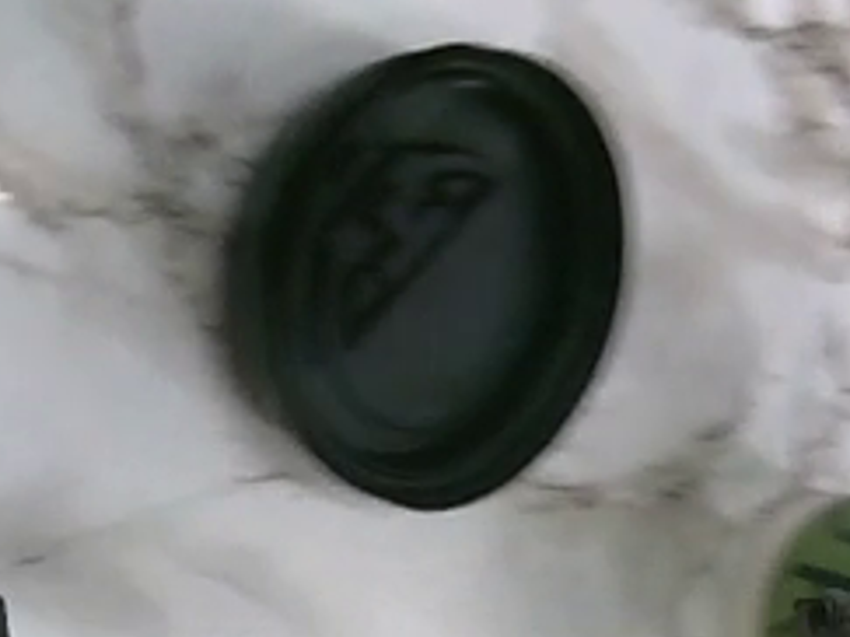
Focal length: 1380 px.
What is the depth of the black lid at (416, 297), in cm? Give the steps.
Physical size ≈ 9.0 cm
Edges: (354, 485), (498, 53)
Size in pixels = √((498 − 354)² + (485 − 53)²) = 455 px
Distance from the camera = focal length × physical size ÷ size in pixels = 1380 × 9.0 ÷ 455 = 27.3 cm
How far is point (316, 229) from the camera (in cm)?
25.7
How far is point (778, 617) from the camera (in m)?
0.366
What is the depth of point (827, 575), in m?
0.356
